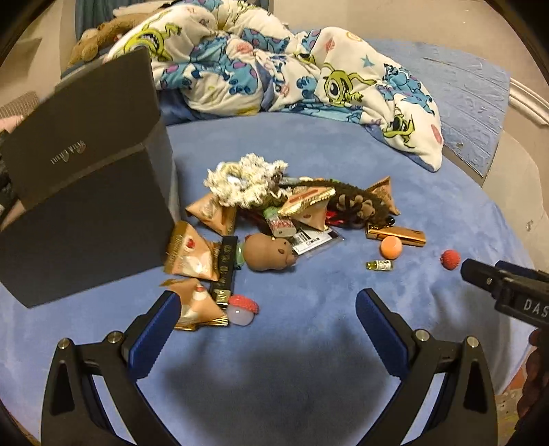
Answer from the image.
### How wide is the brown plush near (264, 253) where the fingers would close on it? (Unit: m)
0.03 meters

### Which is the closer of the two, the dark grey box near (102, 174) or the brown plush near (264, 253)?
the dark grey box

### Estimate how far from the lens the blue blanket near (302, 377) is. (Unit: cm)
13 centimeters

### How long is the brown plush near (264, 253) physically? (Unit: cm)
4 centimeters

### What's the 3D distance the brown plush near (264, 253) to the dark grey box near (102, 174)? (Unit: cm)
15 centimeters

